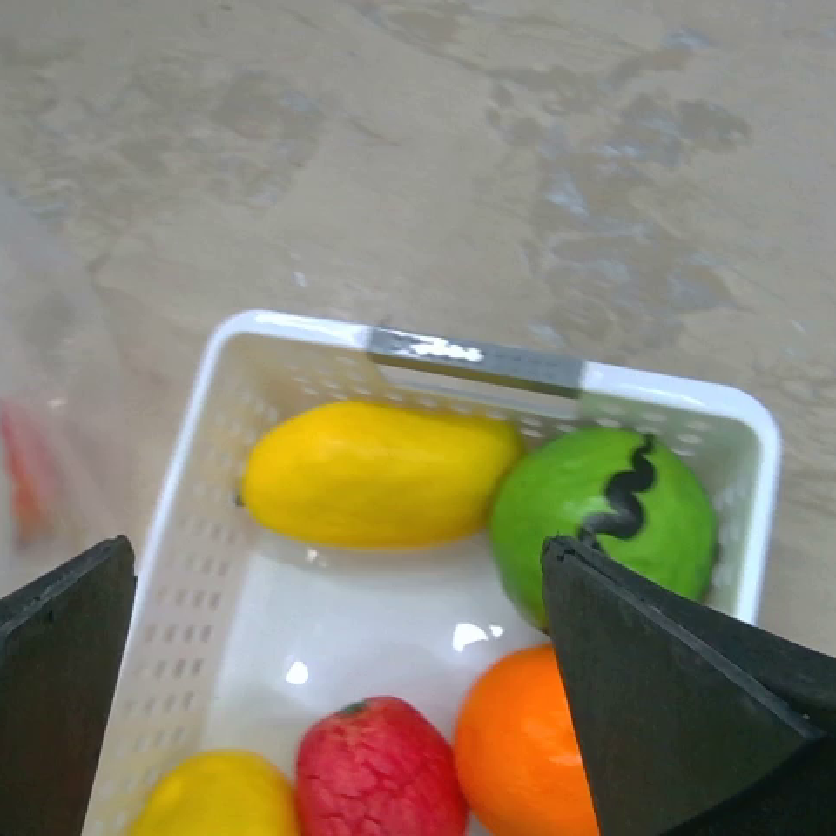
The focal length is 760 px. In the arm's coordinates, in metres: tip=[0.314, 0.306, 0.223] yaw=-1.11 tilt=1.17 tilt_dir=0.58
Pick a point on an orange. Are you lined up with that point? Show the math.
Orange: pixel (519, 765)
Where the gripper would land if lowered vertically: (464, 634)
Offset right in the picture ~ 0.024 m
Offset up in the picture ~ -0.048 m
Picture right, in the arm's axes = (cos(yaw), sin(yaw)) = (cos(-1.11), sin(-1.11)) = (0.445, -0.896)
Picture up, in the arm's axes = (-sin(yaw), cos(yaw)) = (0.896, 0.445)
Move = offset right * picture right + offset up * picture up = 0.024 * (0.445, -0.896) + (-0.048) * (0.896, 0.445) = (-0.032, -0.043) m
New position = tip + move = (0.314, 0.306) + (-0.032, -0.043) = (0.282, 0.263) m
Length of the move = sqrt((-0.032)**2 + (-0.043)**2) = 0.054 m
Lined up (within 0.02 m)? 0.054 >= 0.02, so no
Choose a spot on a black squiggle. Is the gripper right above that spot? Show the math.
Black squiggle: pixel (622, 521)
Where the gripper would land if lowered vertically: (464, 634)
Offset right in the picture ~ 0.063 m
Offset up in the picture ~ 0.029 m
Picture right, in the arm's axes = (cos(yaw), sin(yaw)) = (cos(-1.11), sin(-1.11)) = (0.445, -0.896)
Picture up, in the arm's axes = (-sin(yaw), cos(yaw)) = (0.896, 0.445)
Move = offset right * picture right + offset up * picture up = 0.063 * (0.445, -0.896) + 0.029 * (0.896, 0.445) = (0.054, -0.044) m
New position = tip + move = (0.314, 0.306) + (0.054, -0.044) = (0.368, 0.262) m
Length of the move = sqrt(0.054**2 + (-0.044)**2) = 0.070 m
Lined up (within 0.02 m)? 0.070 >= 0.02, so no
